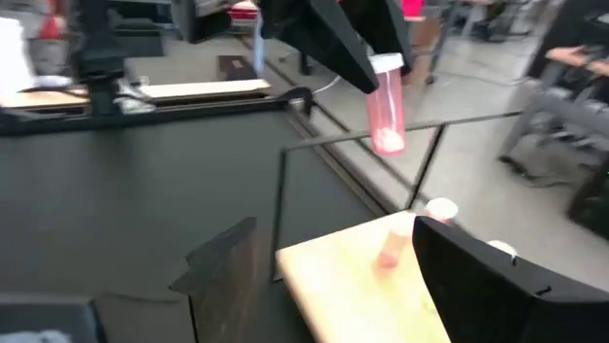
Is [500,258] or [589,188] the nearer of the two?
[500,258]

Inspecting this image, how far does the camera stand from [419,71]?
3.538 meters

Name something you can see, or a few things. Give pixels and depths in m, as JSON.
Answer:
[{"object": "pink bottle", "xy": [387, 113], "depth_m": 0.195}]

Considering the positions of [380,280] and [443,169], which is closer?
[380,280]

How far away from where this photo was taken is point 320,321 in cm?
28.7

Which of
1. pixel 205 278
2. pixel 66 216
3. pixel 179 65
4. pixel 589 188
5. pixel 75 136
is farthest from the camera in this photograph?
pixel 179 65

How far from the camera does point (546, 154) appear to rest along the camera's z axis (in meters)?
2.631

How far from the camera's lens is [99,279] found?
1.114ft

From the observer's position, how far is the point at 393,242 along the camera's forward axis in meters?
0.329

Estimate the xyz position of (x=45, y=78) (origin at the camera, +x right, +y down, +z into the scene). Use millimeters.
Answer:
(-1823, -653, 2182)

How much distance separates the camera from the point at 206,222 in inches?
16.79

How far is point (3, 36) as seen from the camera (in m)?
1.696

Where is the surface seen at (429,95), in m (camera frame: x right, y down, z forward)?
(1.378, -0.836, 3.462)

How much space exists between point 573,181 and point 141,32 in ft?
13.341

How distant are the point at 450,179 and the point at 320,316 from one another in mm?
2147

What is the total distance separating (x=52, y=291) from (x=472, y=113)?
11.822ft

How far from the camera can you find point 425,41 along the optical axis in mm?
3286

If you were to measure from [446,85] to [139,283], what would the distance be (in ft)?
13.609
